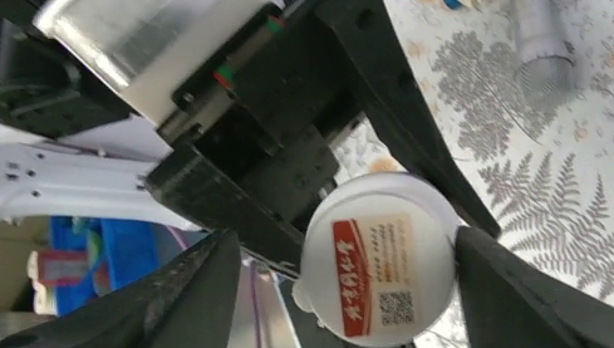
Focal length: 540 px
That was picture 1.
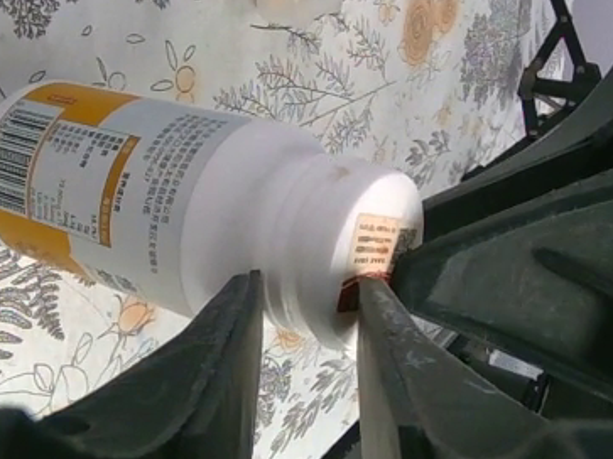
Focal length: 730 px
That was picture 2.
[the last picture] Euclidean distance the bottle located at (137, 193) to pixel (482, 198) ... 8.6 cm
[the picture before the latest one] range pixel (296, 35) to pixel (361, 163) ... 43.2 cm
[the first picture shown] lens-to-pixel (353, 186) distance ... 14.8 cm
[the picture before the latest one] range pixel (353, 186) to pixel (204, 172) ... 5.9 cm
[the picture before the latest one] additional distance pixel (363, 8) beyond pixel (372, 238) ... 4.0 cm
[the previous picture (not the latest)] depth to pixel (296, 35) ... 18.9 cm
